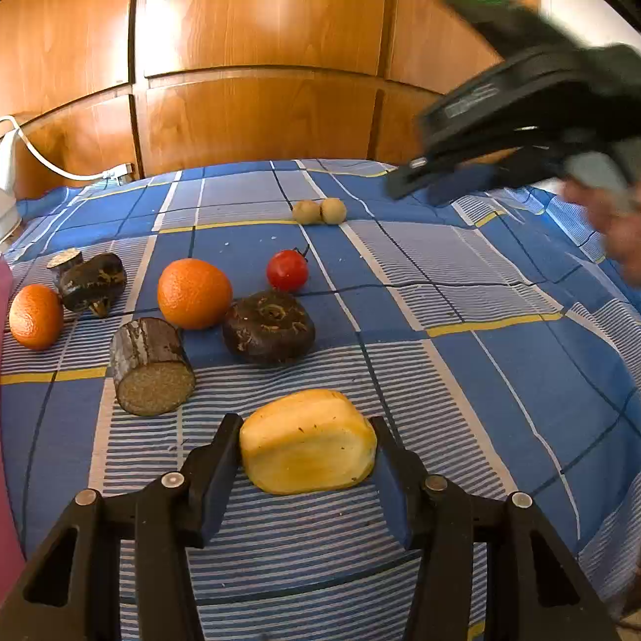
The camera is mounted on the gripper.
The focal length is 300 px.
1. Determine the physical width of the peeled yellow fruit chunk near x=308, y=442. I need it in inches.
1.8
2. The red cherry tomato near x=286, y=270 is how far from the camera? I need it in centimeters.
17.7
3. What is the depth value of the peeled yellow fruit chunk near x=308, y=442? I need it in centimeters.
9.5
